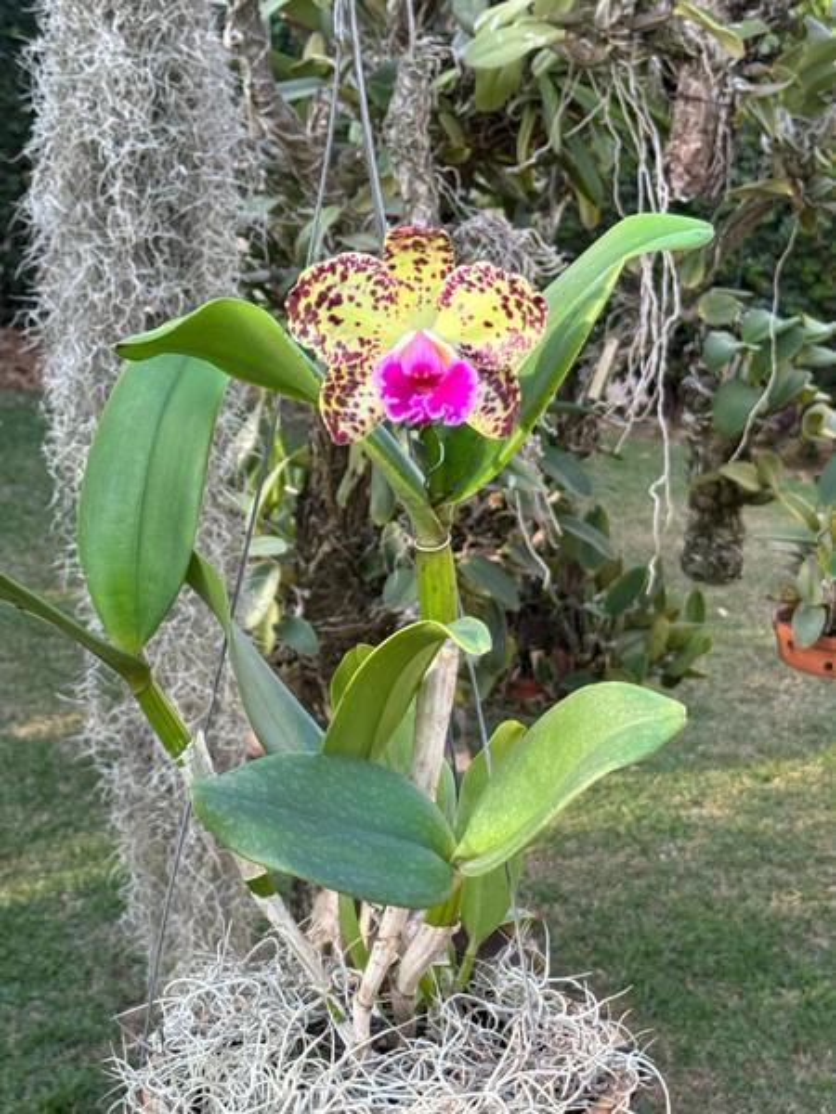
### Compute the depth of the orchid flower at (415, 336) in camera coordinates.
Approx. 81.7 centimeters.

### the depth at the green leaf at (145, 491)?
Approx. 89.6 centimeters.

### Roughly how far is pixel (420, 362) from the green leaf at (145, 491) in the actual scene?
Approx. 15.7 centimeters.

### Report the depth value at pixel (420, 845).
Approx. 82.6 centimeters.

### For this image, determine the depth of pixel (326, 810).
Approx. 81.4 centimeters.

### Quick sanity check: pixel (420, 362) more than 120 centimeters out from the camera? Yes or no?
No.

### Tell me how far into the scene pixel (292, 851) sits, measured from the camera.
Approx. 79.3 centimeters.

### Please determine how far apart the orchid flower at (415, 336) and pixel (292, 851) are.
Approx. 21.2 centimeters.

